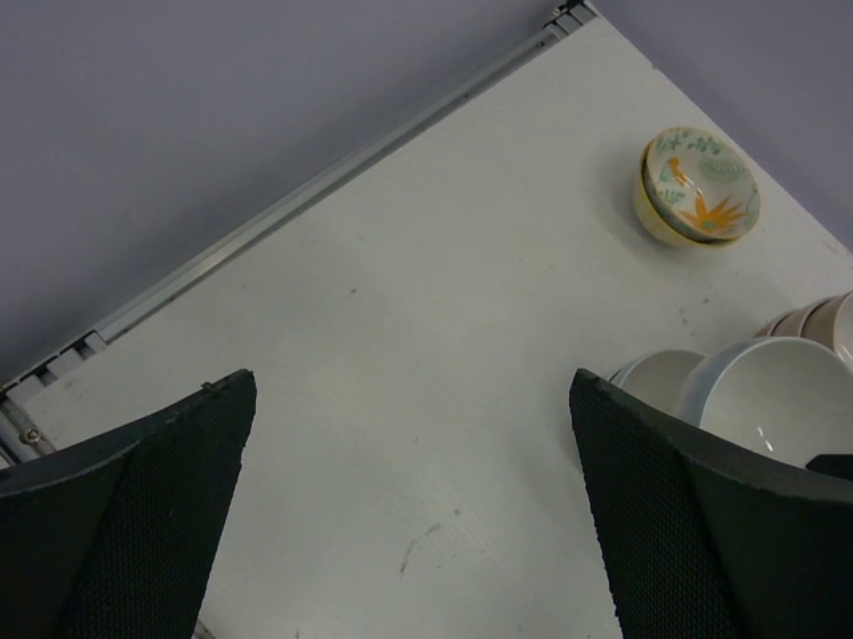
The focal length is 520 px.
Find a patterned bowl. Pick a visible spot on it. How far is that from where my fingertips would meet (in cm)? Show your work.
Where the fingertips would meet: at (406, 409), depth ~ 14.8 cm
Patterned bowl: at (703, 185), depth ~ 52.9 cm
Ahead = object depth - fingertip depth = 52.9 - 14.8 = 38.1 cm
Right of the fingertips ~ 28.3 cm
Down from the fingertips ~ -16.6 cm
Distance = sqrt(ahead**2 + right**2 + down**2) = sqrt(38.1**2 + 28.3**2 + (-16.6)**2) = 50.3 cm
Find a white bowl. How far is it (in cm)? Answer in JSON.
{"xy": [775, 396], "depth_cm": 32.6}
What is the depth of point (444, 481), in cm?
39.3
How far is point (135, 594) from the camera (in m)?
0.09
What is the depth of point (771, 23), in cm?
53.7
